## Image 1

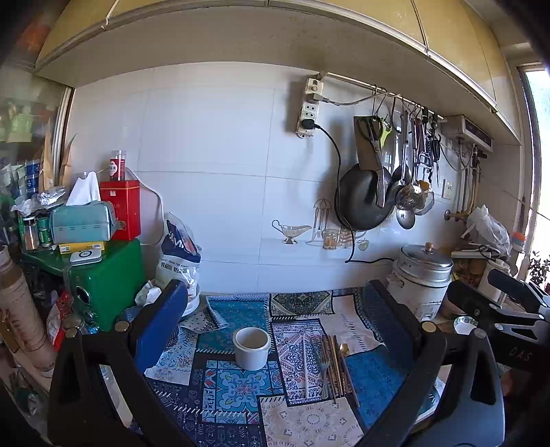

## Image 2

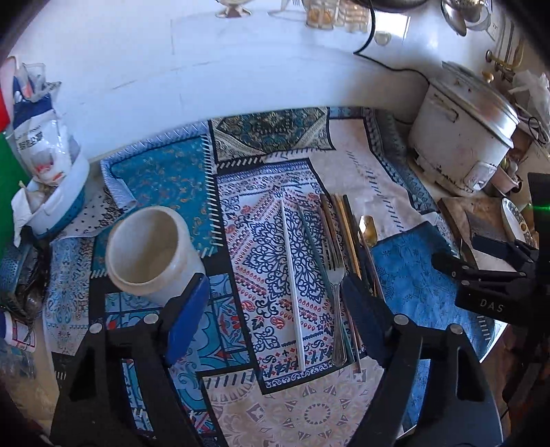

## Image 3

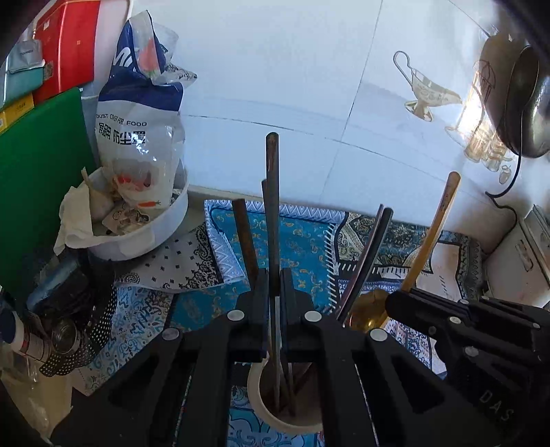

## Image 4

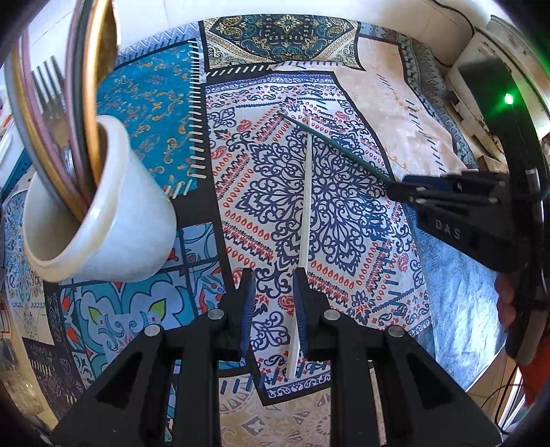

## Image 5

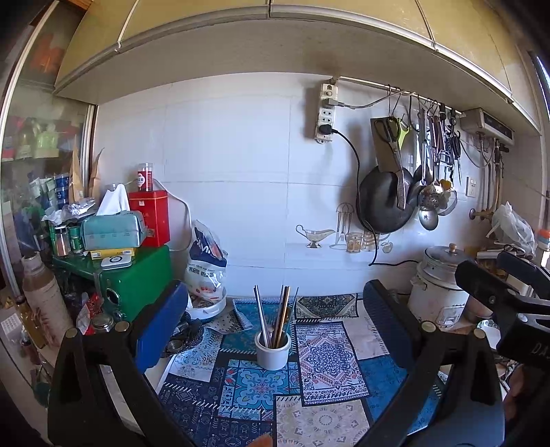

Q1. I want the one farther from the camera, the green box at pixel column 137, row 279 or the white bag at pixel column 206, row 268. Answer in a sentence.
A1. Given the green box at pixel column 137, row 279 and the white bag at pixel column 206, row 268, the farther one from the lens is the white bag.

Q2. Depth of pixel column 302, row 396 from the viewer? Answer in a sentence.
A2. The range from the camera to pixel column 302, row 396 is 373 mm.

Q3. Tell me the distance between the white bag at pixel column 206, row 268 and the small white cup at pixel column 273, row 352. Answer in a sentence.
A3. The small white cup at pixel column 273, row 352 lies at a distance from the white bag at pixel column 206, row 268 of about 317 mm.

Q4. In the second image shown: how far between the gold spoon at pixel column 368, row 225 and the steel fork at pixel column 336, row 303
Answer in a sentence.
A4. From the gold spoon at pixel column 368, row 225 to the steel fork at pixel column 336, row 303 it is 123 mm.

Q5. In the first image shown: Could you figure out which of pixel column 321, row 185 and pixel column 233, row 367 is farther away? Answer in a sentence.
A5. Of the pair pixel column 321, row 185 and pixel column 233, row 367, the one farther out is pixel column 321, row 185.

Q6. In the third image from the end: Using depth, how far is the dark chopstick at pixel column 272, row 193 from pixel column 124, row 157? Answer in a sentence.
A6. A string stretched from the dark chopstick at pixel column 272, row 193 to pixel column 124, row 157 would measure 178 mm.

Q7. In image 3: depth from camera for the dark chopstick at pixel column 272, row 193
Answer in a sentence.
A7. The depth at the dark chopstick at pixel column 272, row 193 is 108 mm.

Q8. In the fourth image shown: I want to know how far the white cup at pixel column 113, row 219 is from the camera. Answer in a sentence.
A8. The camera's distance to the white cup at pixel column 113, row 219 comes out to 65 mm.

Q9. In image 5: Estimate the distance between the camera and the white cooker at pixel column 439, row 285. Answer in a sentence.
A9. Relative to the camera, the white cooker at pixel column 439, row 285 sits at a depth of 499 mm.

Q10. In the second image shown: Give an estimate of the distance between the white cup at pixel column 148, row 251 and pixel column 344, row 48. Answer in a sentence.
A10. A straight line from the white cup at pixel column 148, row 251 to pixel column 344, row 48 would be 446 mm long.

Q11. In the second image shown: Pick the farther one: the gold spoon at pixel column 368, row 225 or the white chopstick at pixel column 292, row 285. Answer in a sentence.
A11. As for the gold spoon at pixel column 368, row 225 and the white chopstick at pixel column 292, row 285, the farther away is the gold spoon.

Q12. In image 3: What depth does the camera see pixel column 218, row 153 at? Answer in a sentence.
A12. The camera sees pixel column 218, row 153 at a depth of 299 mm.

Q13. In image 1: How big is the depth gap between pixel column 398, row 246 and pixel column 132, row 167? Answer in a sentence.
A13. Seen from the camera, pixel column 398, row 246 lies further off than pixel column 132, row 167 by about 186 mm.

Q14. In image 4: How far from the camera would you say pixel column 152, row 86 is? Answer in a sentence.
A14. The distance between the lens and pixel column 152, row 86 is 200 mm.

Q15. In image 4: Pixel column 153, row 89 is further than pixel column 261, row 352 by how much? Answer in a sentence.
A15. Subtracting the depth of pixel column 261, row 352 from that of pixel column 153, row 89 gives 67 mm.

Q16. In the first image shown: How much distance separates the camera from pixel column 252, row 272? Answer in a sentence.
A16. From the look of it, pixel column 252, row 272 is 709 mm from the camera.

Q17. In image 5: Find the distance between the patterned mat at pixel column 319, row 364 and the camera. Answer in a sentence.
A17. The z-distance from the camera to the patterned mat at pixel column 319, row 364 is 478 mm.

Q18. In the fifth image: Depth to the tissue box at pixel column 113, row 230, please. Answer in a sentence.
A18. The tissue box at pixel column 113, row 230 has a depth from the camera of 484 mm.

